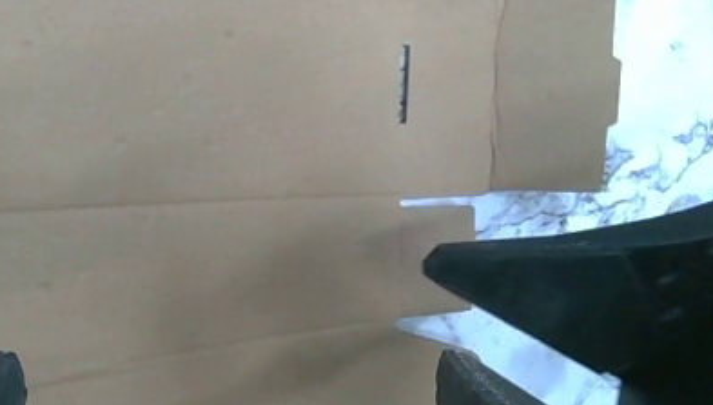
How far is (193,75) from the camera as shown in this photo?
0.255 metres

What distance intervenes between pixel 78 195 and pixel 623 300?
0.168 meters

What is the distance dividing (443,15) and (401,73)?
33mm

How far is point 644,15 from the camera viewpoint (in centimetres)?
43.0

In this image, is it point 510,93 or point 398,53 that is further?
point 510,93

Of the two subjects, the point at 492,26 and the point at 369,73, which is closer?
the point at 369,73

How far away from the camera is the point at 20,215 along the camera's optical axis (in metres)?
0.220

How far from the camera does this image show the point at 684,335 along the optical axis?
24.8 centimetres

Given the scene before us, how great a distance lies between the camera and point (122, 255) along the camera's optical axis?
24.2cm

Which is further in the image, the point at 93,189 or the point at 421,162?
the point at 421,162

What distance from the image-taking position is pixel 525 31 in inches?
14.39

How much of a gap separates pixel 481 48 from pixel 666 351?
15.2 cm

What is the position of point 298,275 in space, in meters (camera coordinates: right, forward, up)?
(-0.022, 0.289, -0.027)

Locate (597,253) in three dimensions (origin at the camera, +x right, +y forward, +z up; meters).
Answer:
(0.070, 0.240, -0.015)

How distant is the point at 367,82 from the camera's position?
306 mm

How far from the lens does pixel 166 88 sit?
249 mm

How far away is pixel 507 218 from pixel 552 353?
0.081m

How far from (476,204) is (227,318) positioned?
13.4cm

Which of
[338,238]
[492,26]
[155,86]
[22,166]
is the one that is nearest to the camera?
[22,166]

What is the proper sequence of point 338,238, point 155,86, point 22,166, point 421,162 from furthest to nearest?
point 421,162, point 338,238, point 155,86, point 22,166

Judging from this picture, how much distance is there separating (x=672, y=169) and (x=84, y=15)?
34.5 centimetres

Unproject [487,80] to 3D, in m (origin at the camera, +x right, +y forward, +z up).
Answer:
(0.055, 0.352, 0.051)

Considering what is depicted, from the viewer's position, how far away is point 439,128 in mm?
334
